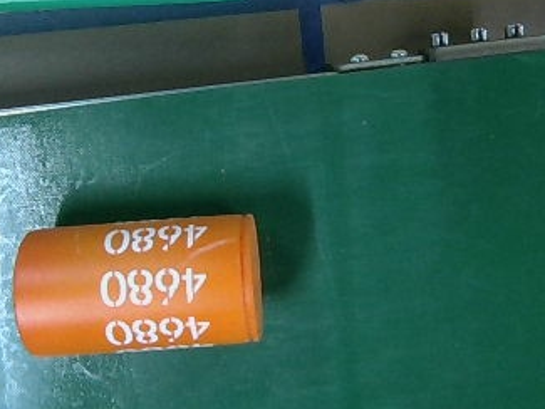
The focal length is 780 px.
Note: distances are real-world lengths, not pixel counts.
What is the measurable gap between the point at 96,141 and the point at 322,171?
8.4 centimetres

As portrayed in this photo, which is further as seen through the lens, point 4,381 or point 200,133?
point 4,381

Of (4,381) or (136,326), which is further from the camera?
(4,381)

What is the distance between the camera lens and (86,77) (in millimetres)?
353

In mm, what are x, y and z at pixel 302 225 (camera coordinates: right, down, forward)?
(12, 8, 296)

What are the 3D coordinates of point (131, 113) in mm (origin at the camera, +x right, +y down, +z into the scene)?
(-51, -34, 288)

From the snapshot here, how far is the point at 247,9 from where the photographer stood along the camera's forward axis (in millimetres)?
345

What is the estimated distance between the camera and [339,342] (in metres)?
0.305

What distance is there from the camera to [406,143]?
0.288m

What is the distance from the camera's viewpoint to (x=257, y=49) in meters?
0.349

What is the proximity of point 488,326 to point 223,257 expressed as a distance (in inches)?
4.38

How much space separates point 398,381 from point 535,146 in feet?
0.347

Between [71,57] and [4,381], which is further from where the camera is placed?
[71,57]

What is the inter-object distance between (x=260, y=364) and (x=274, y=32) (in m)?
0.145

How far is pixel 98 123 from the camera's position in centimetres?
28.9

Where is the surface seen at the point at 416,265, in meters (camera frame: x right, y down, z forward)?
(0.055, 0.024, 0.298)

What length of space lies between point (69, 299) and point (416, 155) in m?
0.135

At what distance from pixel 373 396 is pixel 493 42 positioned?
144 millimetres

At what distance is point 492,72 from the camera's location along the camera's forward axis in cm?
28.2

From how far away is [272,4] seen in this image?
0.344 metres

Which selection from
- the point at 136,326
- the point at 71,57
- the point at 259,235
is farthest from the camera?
the point at 71,57

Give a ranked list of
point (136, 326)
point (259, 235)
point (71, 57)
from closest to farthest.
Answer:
1. point (136, 326)
2. point (259, 235)
3. point (71, 57)

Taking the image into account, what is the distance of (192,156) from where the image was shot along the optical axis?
29.1cm
